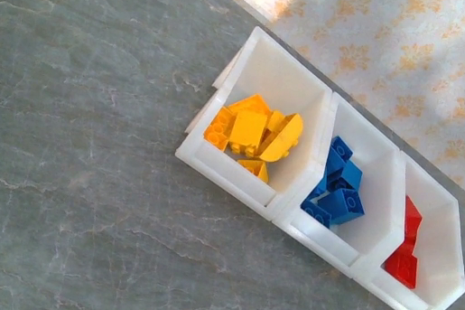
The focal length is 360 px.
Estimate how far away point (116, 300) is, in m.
0.285
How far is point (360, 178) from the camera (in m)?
0.467
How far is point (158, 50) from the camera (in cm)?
41.9
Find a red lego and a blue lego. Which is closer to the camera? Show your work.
Red lego: pixel (401, 265), depth: about 45.6 cm
Blue lego: pixel (342, 203), depth: about 41.0 cm
Compare the depths: 41.0 < 45.6
Closer: blue lego
